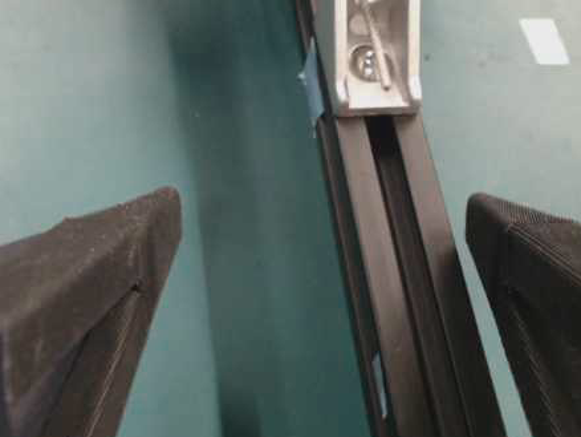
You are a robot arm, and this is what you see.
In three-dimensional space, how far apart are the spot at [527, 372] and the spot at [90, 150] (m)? 0.121 m
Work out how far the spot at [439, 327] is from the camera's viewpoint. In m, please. 0.155 m
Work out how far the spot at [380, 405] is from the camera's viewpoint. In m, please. 0.152 m
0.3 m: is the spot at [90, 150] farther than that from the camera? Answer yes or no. no
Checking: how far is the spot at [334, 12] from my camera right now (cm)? 17.3 cm
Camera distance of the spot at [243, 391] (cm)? 18.2 cm
